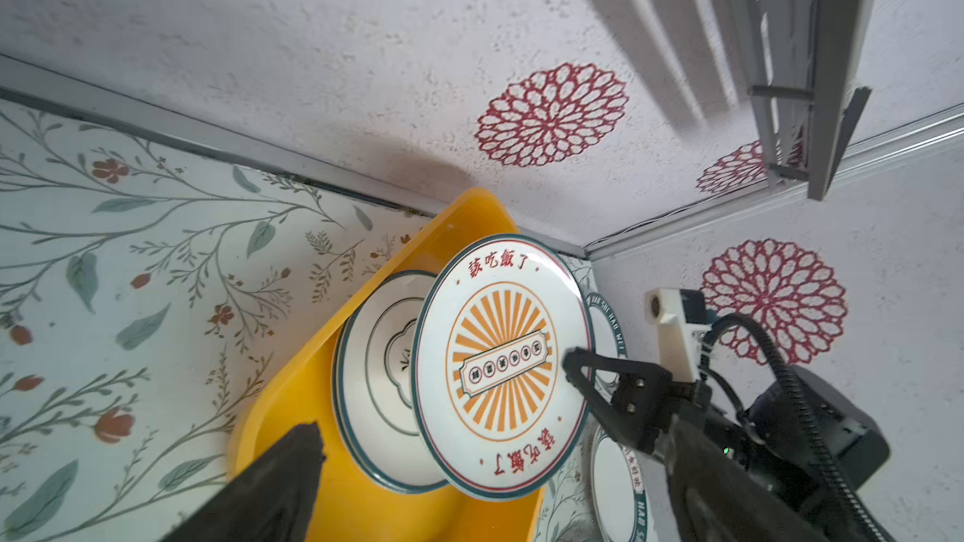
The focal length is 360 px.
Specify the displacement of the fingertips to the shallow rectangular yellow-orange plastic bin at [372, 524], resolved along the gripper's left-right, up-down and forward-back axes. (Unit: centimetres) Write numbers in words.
Left: nine centimetres, down: twenty-three centimetres and forward: ten centimetres.
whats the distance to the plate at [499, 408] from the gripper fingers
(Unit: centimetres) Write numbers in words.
Twenty centimetres.
